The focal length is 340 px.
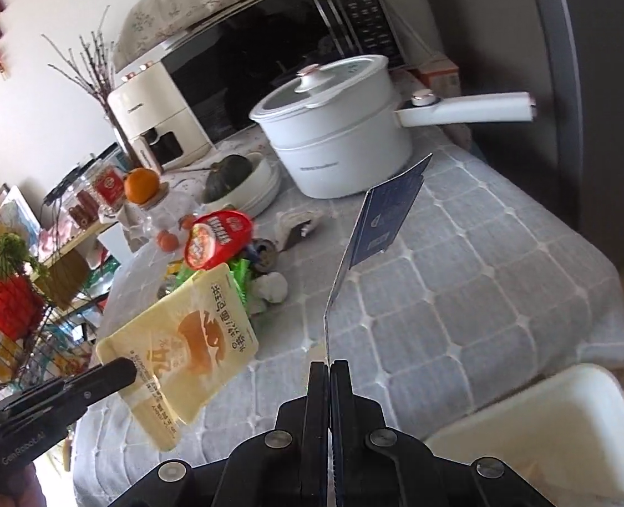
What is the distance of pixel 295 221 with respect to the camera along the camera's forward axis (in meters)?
0.51

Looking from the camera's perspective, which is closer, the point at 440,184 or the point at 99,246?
the point at 440,184

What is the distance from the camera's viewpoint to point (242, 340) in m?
0.30

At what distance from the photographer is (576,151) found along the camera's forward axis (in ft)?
1.23

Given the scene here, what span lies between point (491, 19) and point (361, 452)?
68.0cm

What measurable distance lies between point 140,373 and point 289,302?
24.9 centimetres

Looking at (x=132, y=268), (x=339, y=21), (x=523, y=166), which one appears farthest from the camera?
(x=132, y=268)

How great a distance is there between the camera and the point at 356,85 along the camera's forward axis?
41.7 centimetres

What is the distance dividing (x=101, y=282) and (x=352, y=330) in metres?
1.03

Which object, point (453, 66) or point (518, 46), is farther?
point (453, 66)

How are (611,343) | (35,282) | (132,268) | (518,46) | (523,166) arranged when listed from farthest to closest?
(35,282), (132,268), (523,166), (518,46), (611,343)

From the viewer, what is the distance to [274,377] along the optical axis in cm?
35.3

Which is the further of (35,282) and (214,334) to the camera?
(35,282)

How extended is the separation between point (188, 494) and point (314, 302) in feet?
1.17

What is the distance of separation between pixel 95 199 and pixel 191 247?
63.8cm

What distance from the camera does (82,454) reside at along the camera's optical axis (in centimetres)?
36.7

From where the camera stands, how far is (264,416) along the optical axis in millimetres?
320

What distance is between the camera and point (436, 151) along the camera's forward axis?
1.761ft

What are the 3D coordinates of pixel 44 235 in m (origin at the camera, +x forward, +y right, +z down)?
(1.080, -1.094, -0.103)

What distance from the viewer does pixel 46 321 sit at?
2.040 ft

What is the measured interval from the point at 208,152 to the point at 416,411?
2.604 ft

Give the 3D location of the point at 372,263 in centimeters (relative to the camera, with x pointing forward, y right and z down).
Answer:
(41.6, 7.4, 1.2)

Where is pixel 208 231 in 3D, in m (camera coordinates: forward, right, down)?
(0.458, -0.142, -0.032)
